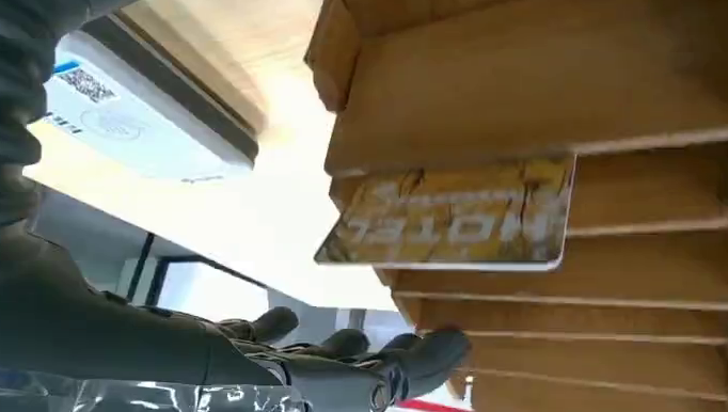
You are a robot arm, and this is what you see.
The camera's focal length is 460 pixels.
[request] Camera distance of the card @ (454, 226)?
Options: 0.199 m | 0.050 m | 0.395 m | 0.100 m
[reply] 0.100 m
[request] Please compute the straight-line distance between the card @ (454, 226) and the spot at (658, 199).
Options: 0.306 m | 0.175 m | 0.100 m | 0.057 m
[reply] 0.057 m
[request] How far back from the lens is the spot at (238, 168)?
Options: 0.594 m | 2.724 m | 0.278 m | 1.272 m
[reply] 0.278 m
[request] Tell me how far into the scene the spot at (596, 64) sits, measured from the camera.
Options: 0.203 m | 0.111 m | 0.368 m | 0.670 m
[reply] 0.111 m
[request] What is the true 3D distance from the spot at (605, 165) to the spot at (406, 52)?
Options: 0.045 m | 0.020 m | 0.030 m | 0.067 m
[reply] 0.067 m
[request] What's nearer the camera in this picture, the spot at (406, 52) or the spot at (658, 199)?
Options: the spot at (406, 52) | the spot at (658, 199)
[reply] the spot at (658, 199)
[request] Along the viewing direction, how far away is the spot at (605, 165)?
Options: 1.172 m | 0.128 m | 0.560 m | 0.268 m
[reply] 0.128 m
